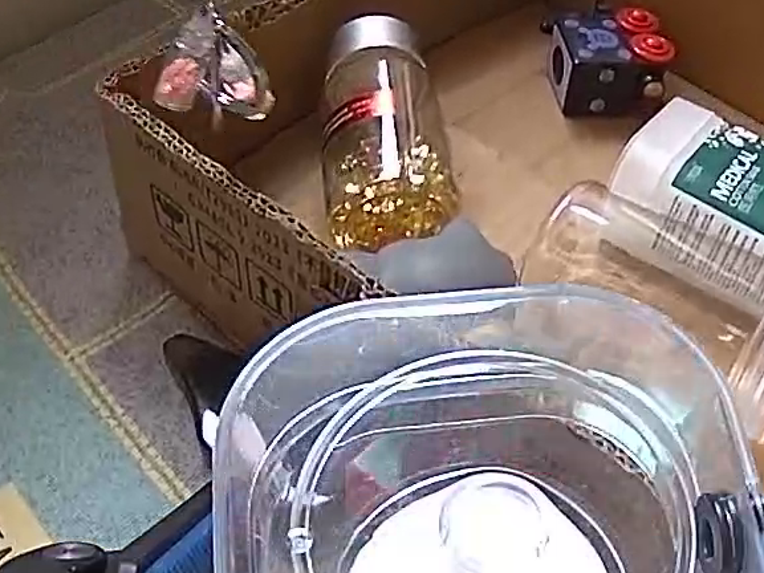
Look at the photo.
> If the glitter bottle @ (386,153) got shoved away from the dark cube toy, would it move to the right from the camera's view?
no
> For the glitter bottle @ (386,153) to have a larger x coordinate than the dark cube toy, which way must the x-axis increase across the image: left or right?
left
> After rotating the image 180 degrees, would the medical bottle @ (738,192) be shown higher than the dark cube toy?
yes
